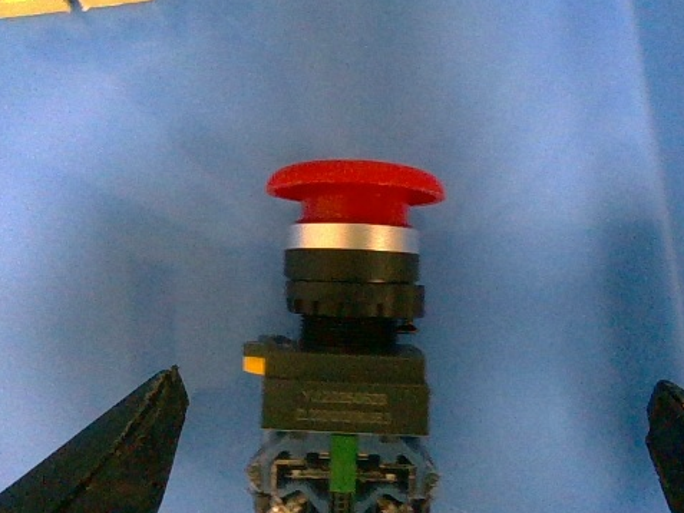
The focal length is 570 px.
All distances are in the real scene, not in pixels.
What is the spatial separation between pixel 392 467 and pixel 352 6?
0.117 meters

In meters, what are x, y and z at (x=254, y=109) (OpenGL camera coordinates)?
(-0.023, 0.039, -0.151)

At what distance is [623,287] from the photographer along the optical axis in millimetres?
141

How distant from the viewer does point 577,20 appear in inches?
6.02

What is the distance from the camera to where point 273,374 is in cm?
11.1

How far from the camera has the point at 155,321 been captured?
14.4 centimetres

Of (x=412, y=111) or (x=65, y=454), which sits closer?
(x=65, y=454)

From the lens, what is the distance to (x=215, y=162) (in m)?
0.150

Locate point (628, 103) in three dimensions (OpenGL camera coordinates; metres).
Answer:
(0.076, 0.041, -0.150)

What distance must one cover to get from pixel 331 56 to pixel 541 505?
0.125 meters

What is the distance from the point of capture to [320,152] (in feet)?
0.489

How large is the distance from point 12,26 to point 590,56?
15.5cm

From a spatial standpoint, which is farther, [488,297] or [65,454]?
[488,297]

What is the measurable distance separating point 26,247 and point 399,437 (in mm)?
106

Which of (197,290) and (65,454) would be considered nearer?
(65,454)

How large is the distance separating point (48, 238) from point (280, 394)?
0.081 meters

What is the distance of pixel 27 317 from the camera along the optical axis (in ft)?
0.479

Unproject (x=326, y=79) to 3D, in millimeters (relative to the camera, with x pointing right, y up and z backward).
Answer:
(-4, 47, -152)

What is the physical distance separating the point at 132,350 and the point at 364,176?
7.6cm

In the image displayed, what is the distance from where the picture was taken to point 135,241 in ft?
0.484

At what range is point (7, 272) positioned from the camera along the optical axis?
14.7cm
